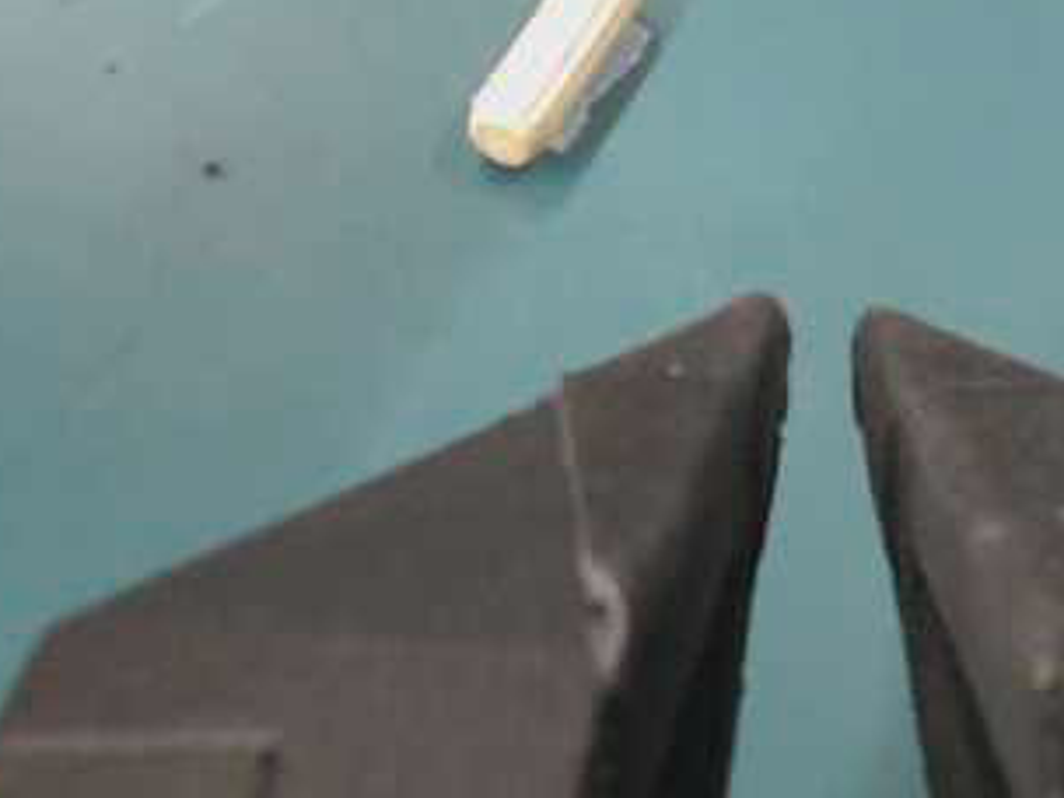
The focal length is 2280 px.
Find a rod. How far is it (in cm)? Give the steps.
Position in the image: (561, 57)
Endpoints: (521, 28), (611, 95)
Span in pixels = sqrt((611 - 521)**2 + (95 - 28)**2) = 112 px
True span ~ 1.1 cm
Distance from the camera = focal length * true span / span in pixels = 2280 * 1.1 / 112 = 22.4 cm
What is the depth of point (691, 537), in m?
0.126
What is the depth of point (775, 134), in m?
0.220
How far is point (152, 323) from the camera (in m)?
0.198
